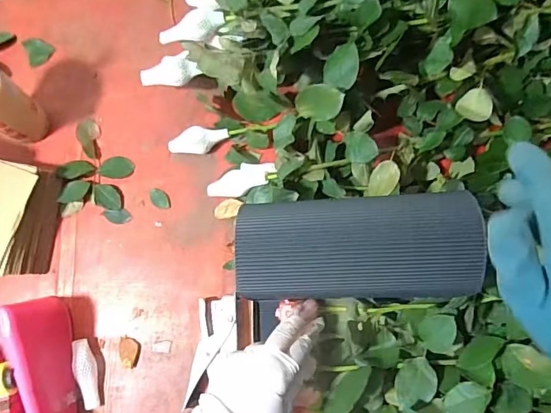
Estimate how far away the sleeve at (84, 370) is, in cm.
57.2
